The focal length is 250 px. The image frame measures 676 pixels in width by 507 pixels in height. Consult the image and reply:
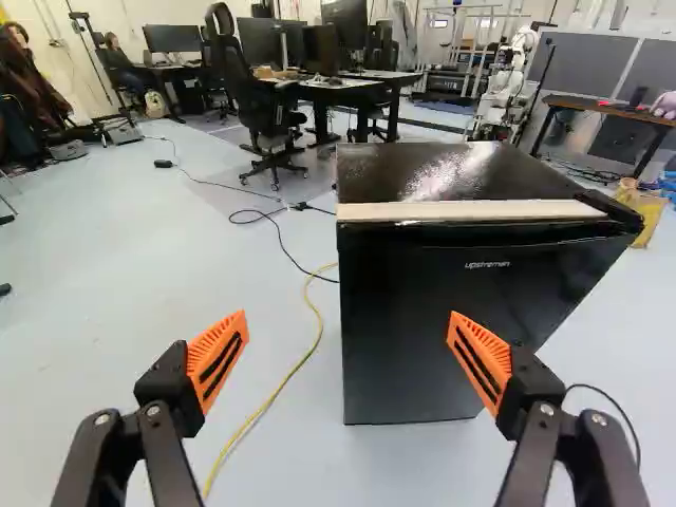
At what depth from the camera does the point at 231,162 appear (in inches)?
112.67

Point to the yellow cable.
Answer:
[285, 379]

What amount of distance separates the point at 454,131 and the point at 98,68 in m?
6.560

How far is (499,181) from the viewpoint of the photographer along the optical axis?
475 millimetres

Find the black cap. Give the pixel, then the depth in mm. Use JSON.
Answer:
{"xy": [616, 209], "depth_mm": 375}

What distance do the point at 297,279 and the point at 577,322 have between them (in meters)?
1.399

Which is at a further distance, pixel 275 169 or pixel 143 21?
pixel 143 21

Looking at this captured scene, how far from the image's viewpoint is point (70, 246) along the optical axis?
166.1 centimetres

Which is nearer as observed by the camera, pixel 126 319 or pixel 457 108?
pixel 126 319

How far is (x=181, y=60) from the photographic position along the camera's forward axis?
161.96 inches

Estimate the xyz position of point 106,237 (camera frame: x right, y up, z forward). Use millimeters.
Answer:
(-1699, 184, 1741)

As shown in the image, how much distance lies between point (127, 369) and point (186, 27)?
467.3 centimetres

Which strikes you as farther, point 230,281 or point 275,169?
point 275,169

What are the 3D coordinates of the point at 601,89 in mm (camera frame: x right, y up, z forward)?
(2461, 1693, 2348)

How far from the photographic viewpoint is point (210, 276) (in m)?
1.420

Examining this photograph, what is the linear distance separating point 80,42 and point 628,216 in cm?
731.2

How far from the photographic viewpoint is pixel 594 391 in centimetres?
94.6

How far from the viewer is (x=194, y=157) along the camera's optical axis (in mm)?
2990

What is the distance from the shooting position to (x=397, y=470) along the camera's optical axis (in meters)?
0.760
